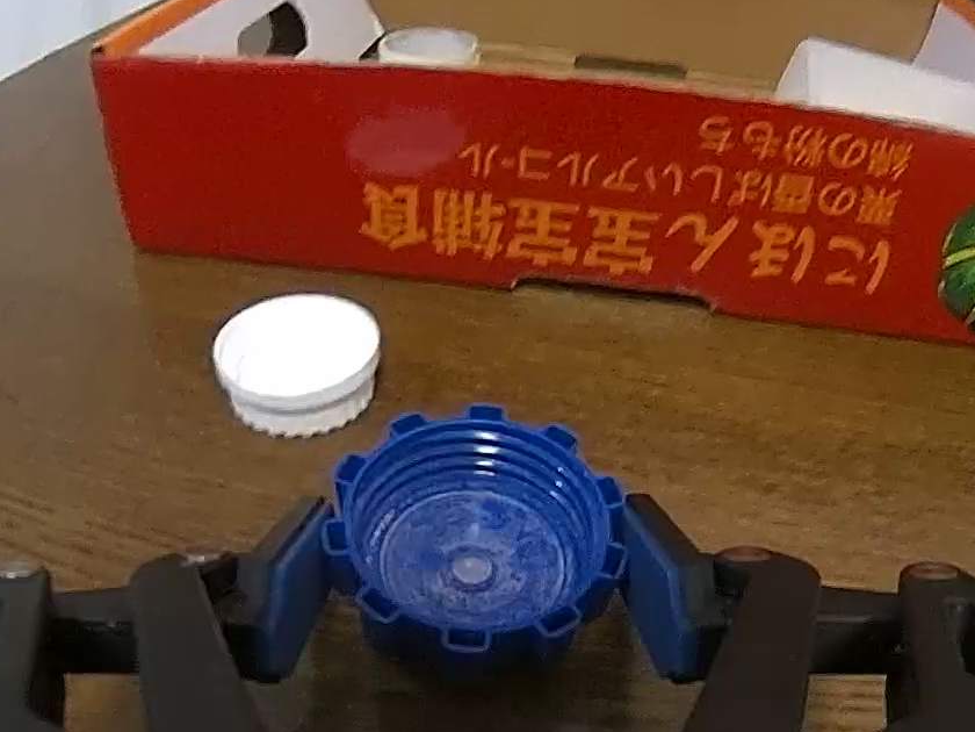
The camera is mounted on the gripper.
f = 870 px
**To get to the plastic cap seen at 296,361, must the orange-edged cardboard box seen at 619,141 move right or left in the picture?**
Left

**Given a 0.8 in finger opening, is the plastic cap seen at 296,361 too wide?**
Yes

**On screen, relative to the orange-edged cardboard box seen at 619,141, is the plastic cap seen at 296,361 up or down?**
Down

